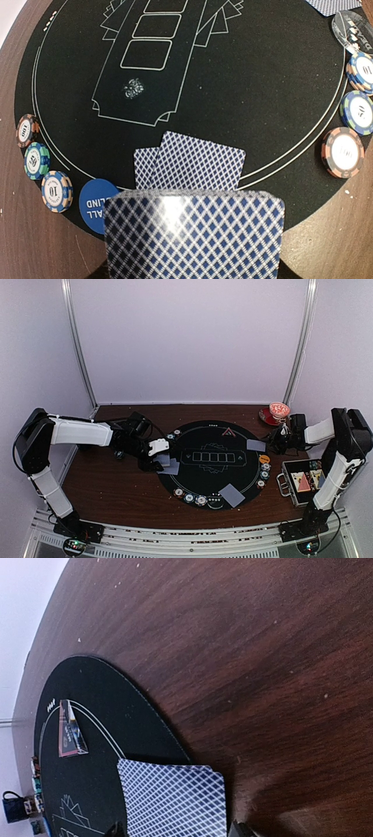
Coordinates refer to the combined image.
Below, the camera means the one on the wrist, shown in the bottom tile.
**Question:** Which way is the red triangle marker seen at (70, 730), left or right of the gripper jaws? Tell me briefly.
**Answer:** Confirmed: left.

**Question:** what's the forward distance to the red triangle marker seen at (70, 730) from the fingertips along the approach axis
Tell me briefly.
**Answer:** 123 mm.

